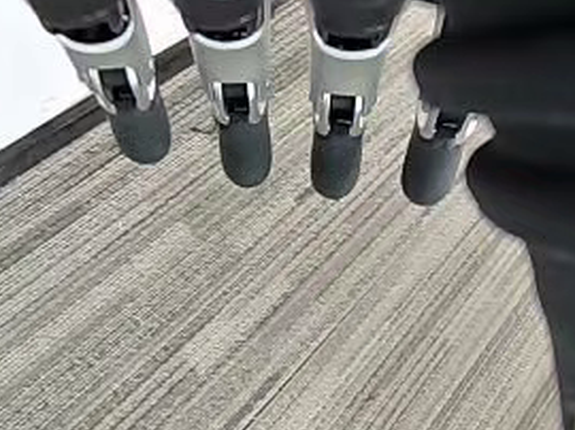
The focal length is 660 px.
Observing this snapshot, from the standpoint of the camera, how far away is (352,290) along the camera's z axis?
819mm

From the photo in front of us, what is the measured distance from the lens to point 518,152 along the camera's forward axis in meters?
0.065

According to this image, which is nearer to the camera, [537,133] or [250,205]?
[537,133]

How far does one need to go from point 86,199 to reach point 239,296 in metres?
0.188

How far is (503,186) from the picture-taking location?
0.066 m

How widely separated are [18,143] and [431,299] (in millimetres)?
534

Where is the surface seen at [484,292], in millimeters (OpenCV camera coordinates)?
(282, 111, 948)

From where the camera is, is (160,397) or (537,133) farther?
(160,397)

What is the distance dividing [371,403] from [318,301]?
142mm

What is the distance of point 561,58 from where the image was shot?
0.180 feet

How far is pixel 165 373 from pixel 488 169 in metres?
0.634

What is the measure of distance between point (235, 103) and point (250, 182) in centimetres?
3.7

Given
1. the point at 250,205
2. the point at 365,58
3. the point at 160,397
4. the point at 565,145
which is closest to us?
the point at 565,145

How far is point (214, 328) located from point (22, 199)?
22.7 centimetres

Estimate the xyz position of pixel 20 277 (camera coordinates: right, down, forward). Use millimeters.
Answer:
(-251, 59, 628)

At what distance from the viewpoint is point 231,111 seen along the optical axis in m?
0.178

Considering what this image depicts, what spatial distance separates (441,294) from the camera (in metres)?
0.899

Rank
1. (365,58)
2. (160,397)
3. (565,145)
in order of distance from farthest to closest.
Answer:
(160,397), (365,58), (565,145)

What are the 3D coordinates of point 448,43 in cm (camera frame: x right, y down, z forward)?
(1.5, -1.5, 6.6)

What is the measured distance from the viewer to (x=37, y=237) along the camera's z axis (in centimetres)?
64.8

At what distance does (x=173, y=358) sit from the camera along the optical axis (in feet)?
2.207

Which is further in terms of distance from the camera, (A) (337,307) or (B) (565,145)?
(A) (337,307)

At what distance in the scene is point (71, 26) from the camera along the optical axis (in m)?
0.121
